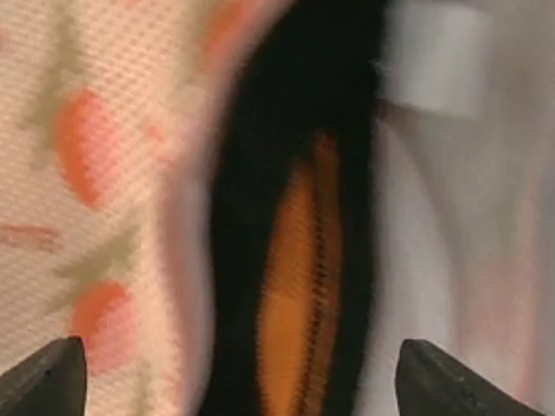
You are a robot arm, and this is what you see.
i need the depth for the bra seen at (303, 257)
18.7 cm
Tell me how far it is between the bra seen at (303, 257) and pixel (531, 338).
5.4 cm
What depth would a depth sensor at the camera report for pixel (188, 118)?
17.3 cm
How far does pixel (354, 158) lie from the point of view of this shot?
17.7 cm
